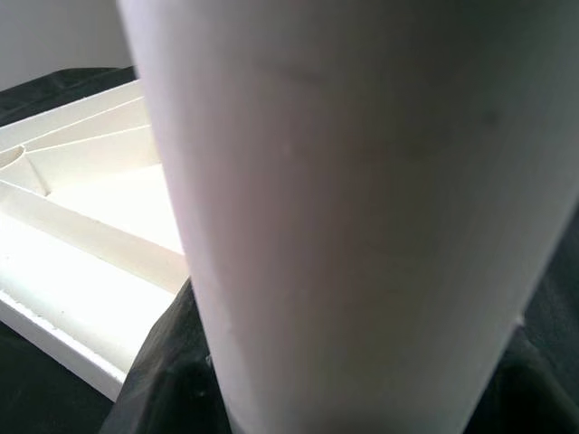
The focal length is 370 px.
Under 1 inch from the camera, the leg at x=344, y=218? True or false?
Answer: false
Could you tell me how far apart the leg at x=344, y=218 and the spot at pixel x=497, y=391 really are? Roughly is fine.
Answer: My estimate is 2 inches.
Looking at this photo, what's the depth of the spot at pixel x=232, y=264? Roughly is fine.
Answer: It's 2 inches away.
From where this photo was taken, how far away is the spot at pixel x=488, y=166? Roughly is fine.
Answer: Around 2 inches.
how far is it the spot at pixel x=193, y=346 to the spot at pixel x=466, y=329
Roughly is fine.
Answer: Roughly 2 inches in a straight line.
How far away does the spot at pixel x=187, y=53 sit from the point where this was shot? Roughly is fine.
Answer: 2 inches or so.
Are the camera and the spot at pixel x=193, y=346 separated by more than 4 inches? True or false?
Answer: false
